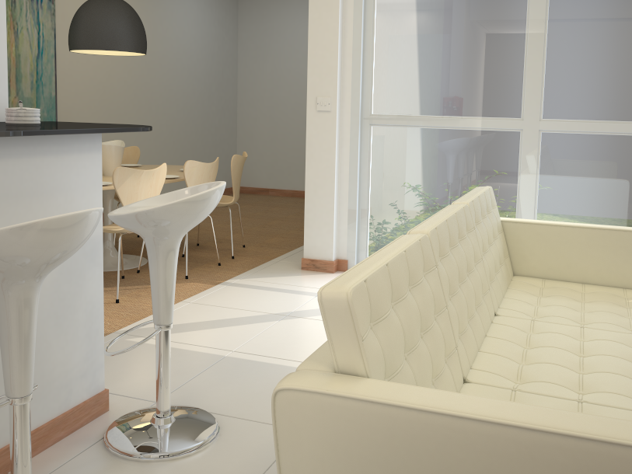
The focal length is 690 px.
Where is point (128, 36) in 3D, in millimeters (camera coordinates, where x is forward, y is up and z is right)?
(5268, 1543, -1444)

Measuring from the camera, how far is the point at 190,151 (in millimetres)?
9201

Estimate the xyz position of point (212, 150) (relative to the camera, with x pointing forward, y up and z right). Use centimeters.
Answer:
(974, 123, -146)

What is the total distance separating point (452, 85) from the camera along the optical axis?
5.10 meters

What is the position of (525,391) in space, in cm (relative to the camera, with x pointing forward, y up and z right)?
(217, -48, 66)

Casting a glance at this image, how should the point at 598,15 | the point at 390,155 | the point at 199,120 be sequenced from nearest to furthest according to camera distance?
the point at 598,15 → the point at 390,155 → the point at 199,120

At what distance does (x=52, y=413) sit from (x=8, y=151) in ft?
3.38

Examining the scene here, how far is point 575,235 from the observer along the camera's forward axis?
3.52m

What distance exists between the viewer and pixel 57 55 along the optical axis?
679 centimetres

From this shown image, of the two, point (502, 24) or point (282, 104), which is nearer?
point (502, 24)

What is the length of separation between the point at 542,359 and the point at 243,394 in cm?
140

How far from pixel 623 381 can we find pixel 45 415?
2095 mm

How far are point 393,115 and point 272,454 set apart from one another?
128 inches

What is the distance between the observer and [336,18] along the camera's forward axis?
17.0 feet

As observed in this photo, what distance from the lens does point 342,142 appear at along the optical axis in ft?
17.8

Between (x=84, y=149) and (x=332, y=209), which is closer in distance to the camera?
(x=84, y=149)

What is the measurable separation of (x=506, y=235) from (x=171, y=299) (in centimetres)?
184

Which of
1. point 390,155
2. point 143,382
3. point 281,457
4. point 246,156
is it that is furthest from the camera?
point 246,156

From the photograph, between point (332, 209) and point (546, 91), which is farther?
point (332, 209)

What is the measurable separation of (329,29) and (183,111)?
414 cm

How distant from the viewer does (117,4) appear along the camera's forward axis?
5.27 metres

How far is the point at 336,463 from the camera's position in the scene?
1436 mm

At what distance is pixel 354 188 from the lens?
5466 millimetres
